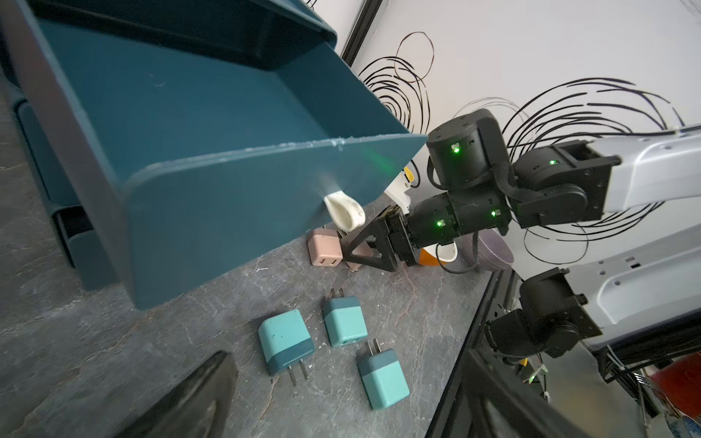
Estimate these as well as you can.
Input: Exercise: find the lateral displacement from the fingertips to the drawer near (227, 212). Roughly is fine. Don't use digits.
Output: left by four centimetres
Input: how far is the drawer near (227, 212) in front of gripper along the direction its pointing
Roughly is fine. Don't use digits.
Output: one centimetre
